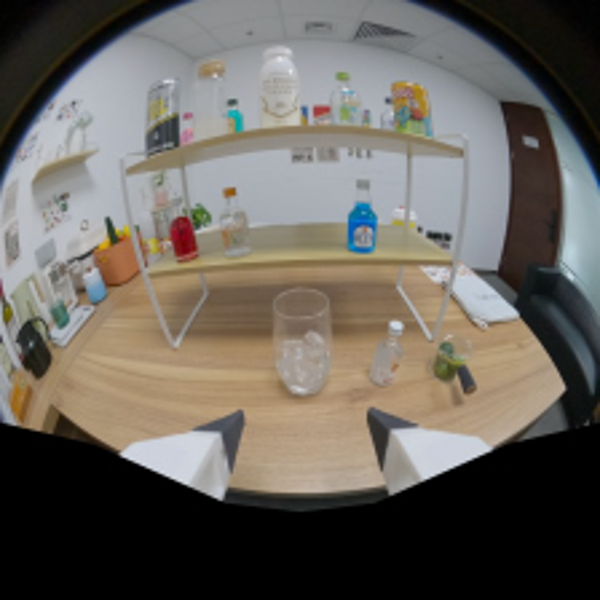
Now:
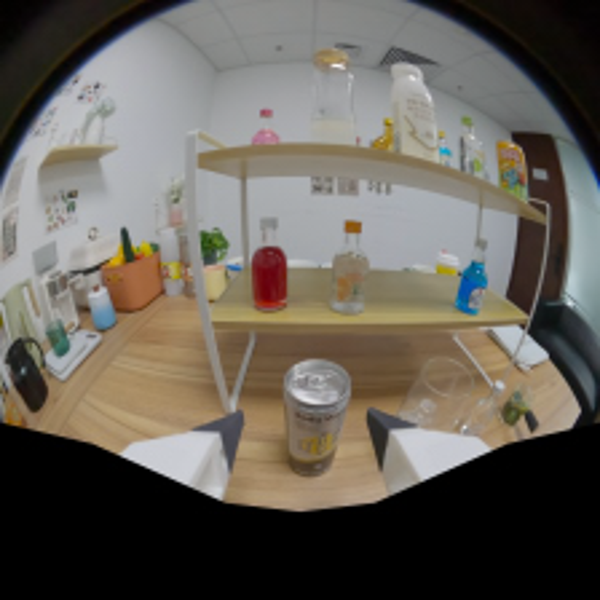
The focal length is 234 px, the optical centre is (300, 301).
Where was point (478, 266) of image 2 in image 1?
[363, 207]
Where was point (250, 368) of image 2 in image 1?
[199, 315]
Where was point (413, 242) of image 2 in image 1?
[398, 204]
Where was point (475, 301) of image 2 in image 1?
[360, 239]
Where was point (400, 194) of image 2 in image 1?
[381, 157]
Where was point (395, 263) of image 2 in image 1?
hidden
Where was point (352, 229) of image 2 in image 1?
[228, 194]
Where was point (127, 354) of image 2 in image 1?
[113, 317]
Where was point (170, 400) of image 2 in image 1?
[137, 343]
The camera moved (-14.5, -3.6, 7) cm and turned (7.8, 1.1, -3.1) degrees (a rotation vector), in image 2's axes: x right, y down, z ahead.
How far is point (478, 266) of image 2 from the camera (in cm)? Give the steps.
Same point in image 1: (363, 207)
Lens distortion: too large to triangulate
Depth ≈ 23.0 cm
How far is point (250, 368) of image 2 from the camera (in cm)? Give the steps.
Same point in image 1: (199, 315)
Lens distortion: too large to triangulate
Depth ≈ 40.1 cm
